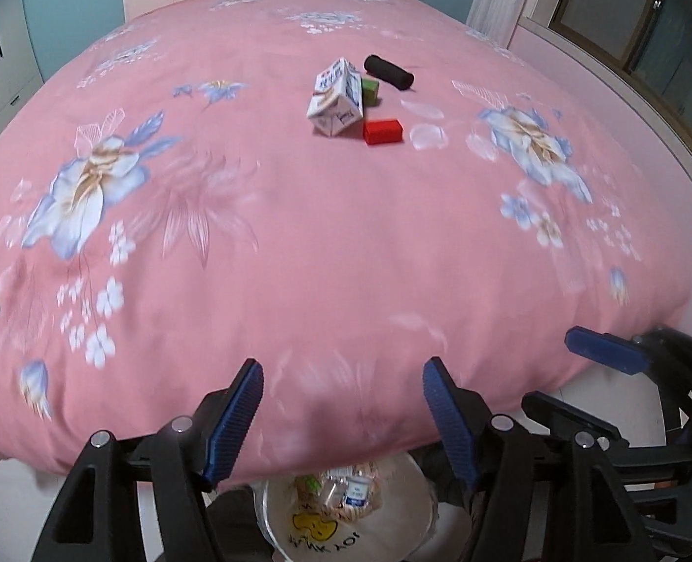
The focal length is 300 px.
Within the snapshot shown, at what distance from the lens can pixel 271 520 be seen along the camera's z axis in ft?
1.026

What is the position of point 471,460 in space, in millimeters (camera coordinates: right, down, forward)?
(33, 47, 64)

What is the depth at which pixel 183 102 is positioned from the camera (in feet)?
1.036

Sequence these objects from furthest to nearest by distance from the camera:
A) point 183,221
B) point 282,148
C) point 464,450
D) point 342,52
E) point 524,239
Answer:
point 342,52 → point 282,148 → point 524,239 → point 183,221 → point 464,450

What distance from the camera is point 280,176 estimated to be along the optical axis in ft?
0.840

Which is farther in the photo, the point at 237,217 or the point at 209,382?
the point at 237,217

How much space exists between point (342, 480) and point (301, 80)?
73.8 cm

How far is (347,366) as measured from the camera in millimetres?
186

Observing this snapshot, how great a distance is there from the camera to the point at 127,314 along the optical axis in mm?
173

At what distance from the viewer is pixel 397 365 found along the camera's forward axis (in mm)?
191

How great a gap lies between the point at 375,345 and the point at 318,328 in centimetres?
3.8

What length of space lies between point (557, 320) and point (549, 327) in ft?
0.044

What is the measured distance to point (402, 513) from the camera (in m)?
0.390

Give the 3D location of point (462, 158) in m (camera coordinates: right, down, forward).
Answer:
(0.126, -0.133, 0.293)

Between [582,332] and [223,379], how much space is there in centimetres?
22.2

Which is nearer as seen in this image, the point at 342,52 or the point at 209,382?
the point at 209,382

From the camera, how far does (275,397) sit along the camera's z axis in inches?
6.99

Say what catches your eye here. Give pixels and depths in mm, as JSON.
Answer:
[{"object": "soft bed", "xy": [293, 236], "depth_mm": 221}, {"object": "carton", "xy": [336, 98], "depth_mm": 260}]
